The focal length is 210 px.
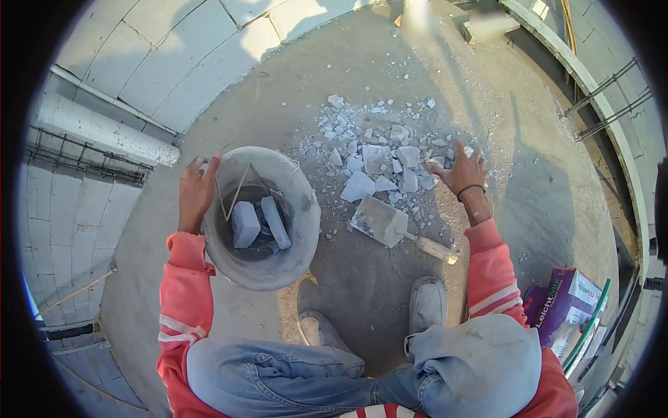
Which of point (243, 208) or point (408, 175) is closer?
point (243, 208)

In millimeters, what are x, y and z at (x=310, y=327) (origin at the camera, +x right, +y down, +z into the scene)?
(-98, 319, 520)

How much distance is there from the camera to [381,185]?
0.556m

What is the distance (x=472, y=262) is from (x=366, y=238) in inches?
11.53

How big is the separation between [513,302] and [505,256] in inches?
3.52

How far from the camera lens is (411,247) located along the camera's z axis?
547 millimetres

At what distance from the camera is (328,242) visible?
57.9 cm

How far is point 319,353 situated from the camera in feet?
1.189

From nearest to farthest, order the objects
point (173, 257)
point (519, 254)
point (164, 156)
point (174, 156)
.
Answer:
point (173, 257) → point (519, 254) → point (164, 156) → point (174, 156)

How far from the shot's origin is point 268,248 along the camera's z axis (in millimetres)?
548

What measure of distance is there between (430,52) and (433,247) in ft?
2.349

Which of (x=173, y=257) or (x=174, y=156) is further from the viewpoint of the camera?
(x=174, y=156)

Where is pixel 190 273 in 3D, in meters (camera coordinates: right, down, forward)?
(-0.232, 0.092, 0.248)

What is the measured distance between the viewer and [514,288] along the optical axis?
10.92 inches

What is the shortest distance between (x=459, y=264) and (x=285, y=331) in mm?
559

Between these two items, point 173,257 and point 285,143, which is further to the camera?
point 285,143

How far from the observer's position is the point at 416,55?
610mm

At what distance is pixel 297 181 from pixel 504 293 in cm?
47.3

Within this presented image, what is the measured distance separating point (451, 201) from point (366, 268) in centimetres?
30.0

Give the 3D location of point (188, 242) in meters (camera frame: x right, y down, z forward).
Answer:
(-0.228, 0.045, 0.246)

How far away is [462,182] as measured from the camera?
0.372 meters

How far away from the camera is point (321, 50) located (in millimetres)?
657

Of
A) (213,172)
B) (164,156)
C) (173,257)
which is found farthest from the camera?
(164,156)
